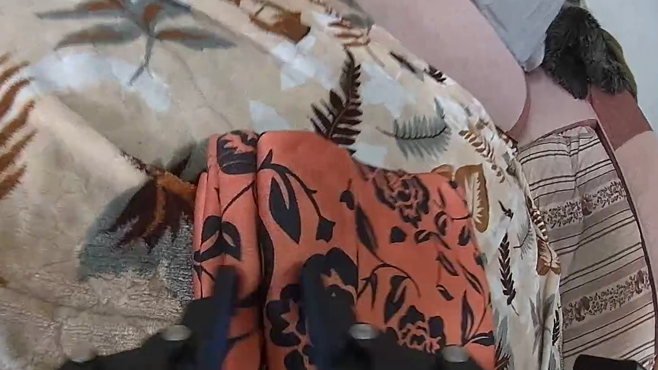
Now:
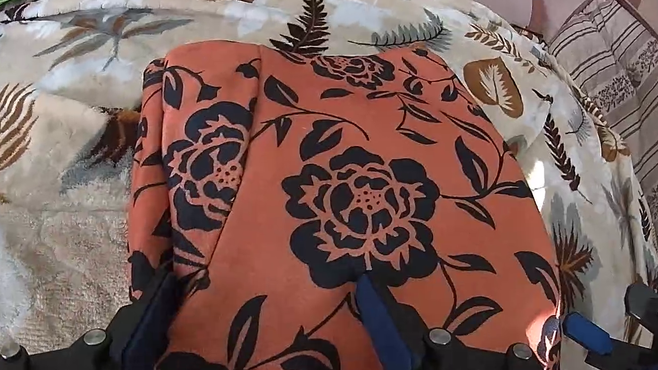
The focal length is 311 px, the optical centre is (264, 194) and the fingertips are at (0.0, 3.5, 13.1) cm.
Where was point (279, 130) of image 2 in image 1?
[373, 290]
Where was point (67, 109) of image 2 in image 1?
[86, 143]
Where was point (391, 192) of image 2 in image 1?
[425, 347]
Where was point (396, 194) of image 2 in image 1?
[427, 348]
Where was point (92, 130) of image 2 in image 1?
[118, 186]
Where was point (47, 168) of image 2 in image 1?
[55, 231]
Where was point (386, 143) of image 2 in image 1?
[428, 301]
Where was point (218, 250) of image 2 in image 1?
out of view
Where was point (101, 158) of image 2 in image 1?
[132, 235]
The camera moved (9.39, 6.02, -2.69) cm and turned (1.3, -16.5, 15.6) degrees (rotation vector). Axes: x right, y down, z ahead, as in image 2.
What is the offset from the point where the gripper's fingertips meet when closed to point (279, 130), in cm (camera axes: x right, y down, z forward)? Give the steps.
Same point in image 1: (373, 290)
Lens distortion: small
With the camera's turn undone = (373, 290) rotated by (-1.3, 16.5, -15.6) degrees = (518, 263)
Disparity in x = 518 - 279 = 239 px
Pixels from centre = 518 - 264 = 254 px
Depth = (focal length * move right - pixels from centre * move ahead) / disparity = (311 * 9.39 - 254 * (-2.69)) / 239 = (2920.29 - (-683.26)) / 239 = 3603.55 / 239 = 15.1 cm
Right of the camera = (x - centre x) * depth / focal length = (279 - 264) * 15.1 / 311 = 0.7 cm
Down from the camera = (y - centre y) * depth / focal length = (130 - 194) * 15.1 / 311 = -3.1 cm
From the fingertips = (right, down, depth) - fingertips = (0.7, -3.1, 15.1) - (0.0, 3.5, 13.1) = (0.7, -6.6, 2.0) cm
Would closing now pinch that exact spot? no
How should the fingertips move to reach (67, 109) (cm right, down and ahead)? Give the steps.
Same point in image 1: (86, 143)
Lens distortion: too large to triangulate
Depth ≈ 19.5 cm
Right of the camera ≈ -14.9 cm
Down from the camera ≈ -6.5 cm
From the fingertips = (right, down, depth) - fingertips = (-14.9, -6.5, 19.5) - (0.0, 3.5, 13.1) = (-14.9, -10.0, 6.4) cm
Would closing now pinch that exact spot? no
